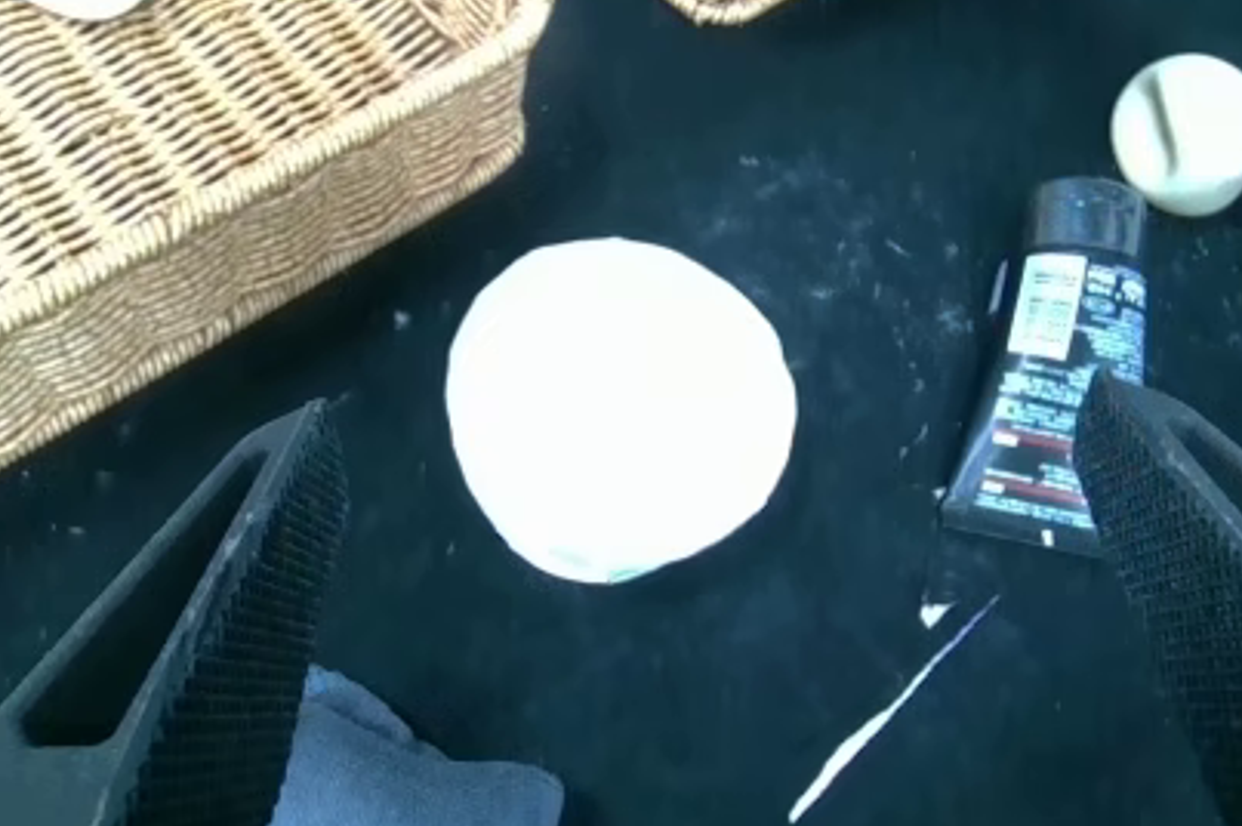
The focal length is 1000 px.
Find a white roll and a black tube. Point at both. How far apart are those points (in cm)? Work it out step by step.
White roll: pixel (624, 396), depth ~ 29.4 cm
Black tube: pixel (1067, 294), depth ~ 33.9 cm
Difference in the image plane ~ 15.6 cm
Depth difference = 33.9 - 29.4 = 4.5 cm
Distance = sqrt(difference in the image plane**2 + depth difference**2) = sqrt(15.6**2 + 4.5**2) = 16.2 cm
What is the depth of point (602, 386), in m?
0.29
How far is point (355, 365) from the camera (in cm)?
32.1
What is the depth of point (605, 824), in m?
0.29
